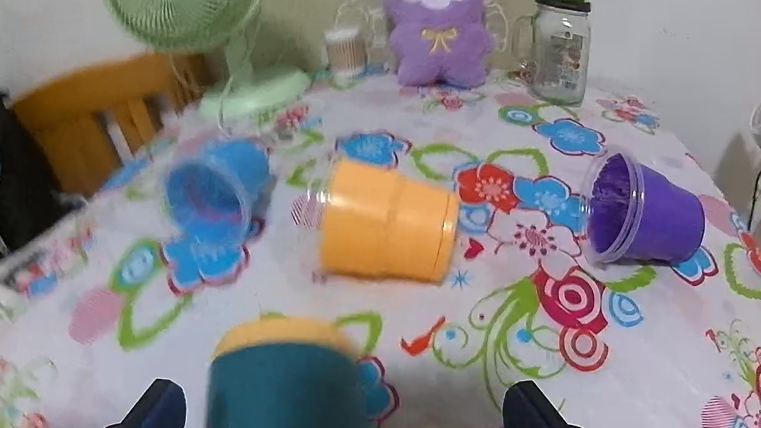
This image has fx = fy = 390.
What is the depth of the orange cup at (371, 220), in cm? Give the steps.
Actual span ≈ 7.1 cm
Edges: (322, 215), (456, 230)
Apparent span = √((456 - 322)² + (230 - 215)²) = 135 px
Distance from the camera = focal length · actual span / apparent span = 390 · 7.1 / 135 = 20.5 cm
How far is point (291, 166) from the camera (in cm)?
35.8
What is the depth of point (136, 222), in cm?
33.5
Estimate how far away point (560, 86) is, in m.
0.39
